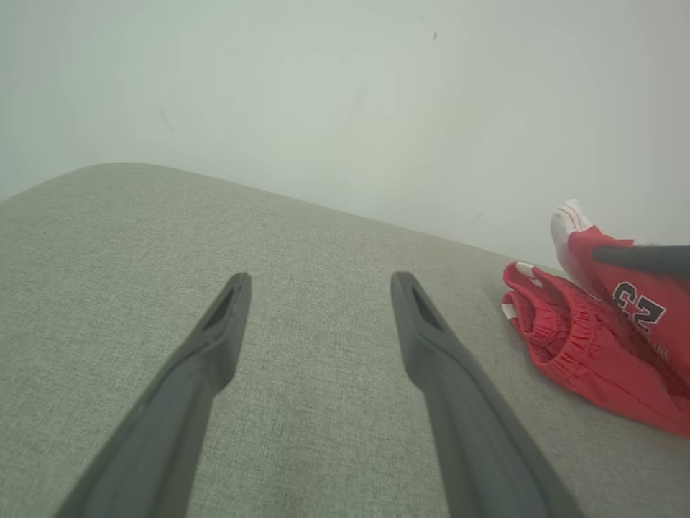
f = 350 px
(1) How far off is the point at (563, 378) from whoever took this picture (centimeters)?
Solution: Around 25.0 cm.
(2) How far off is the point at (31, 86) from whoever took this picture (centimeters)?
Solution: Around 56.4 cm.
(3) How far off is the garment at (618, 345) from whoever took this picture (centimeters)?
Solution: Around 24.6 cm.
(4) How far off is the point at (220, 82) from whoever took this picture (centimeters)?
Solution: Around 56.1 cm.
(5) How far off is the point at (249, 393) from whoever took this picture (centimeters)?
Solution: Around 19.7 cm.
